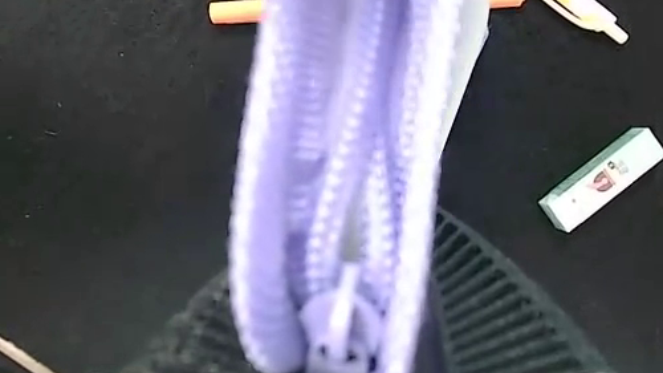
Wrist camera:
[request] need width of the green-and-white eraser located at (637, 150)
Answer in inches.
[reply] 0.8 in
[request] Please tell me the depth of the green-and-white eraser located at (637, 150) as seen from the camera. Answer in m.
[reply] 0.282 m
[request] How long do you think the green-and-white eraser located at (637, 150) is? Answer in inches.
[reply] 2.5 in
